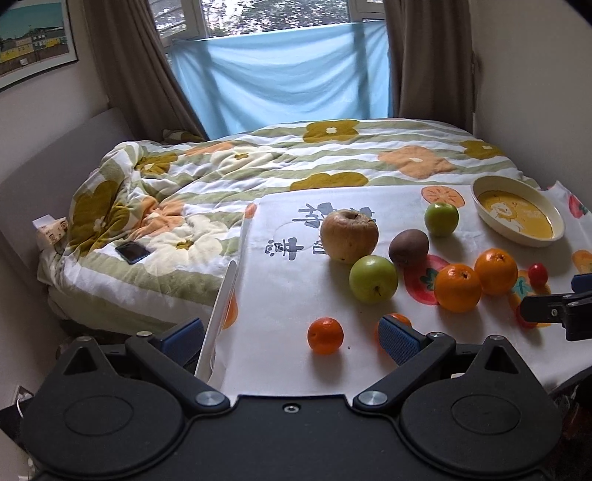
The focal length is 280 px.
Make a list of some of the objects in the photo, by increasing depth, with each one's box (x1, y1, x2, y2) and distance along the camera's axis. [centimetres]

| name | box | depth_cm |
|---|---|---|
| large orange | [434, 264, 482, 313] | 25.6 |
| large orange | [474, 248, 518, 296] | 25.7 |
| large orange | [307, 317, 344, 355] | 25.8 |
| green apple | [349, 255, 398, 303] | 28.3 |
| brown round fruit | [320, 209, 379, 264] | 31.7 |
| brown round fruit | [388, 229, 430, 267] | 32.2 |
| green apple | [424, 202, 459, 236] | 34.4 |
| yellow white bowl | [471, 175, 565, 247] | 39.2 |
| black smartphone | [115, 241, 151, 265] | 77.5 |
| floral bed quilt | [39, 119, 536, 334] | 85.0 |
| light blue cloth | [169, 21, 392, 139] | 143.9 |

